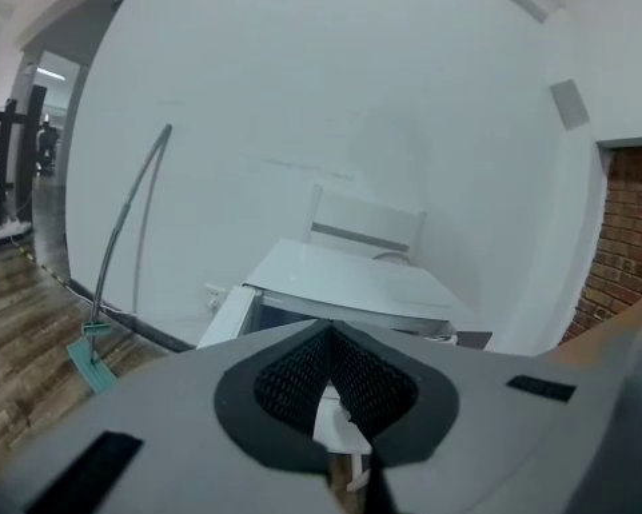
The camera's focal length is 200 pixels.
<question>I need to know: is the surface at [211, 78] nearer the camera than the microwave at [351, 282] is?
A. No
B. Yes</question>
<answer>A.</answer>
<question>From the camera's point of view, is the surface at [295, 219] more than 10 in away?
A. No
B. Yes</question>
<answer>B.</answer>
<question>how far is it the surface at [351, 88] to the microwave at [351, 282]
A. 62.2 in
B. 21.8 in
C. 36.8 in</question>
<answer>B.</answer>
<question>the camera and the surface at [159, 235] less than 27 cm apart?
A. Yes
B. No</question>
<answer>B.</answer>
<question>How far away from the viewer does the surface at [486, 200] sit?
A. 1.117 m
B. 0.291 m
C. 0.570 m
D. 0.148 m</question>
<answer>C.</answer>
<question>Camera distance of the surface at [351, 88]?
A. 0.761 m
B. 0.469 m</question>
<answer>B.</answer>
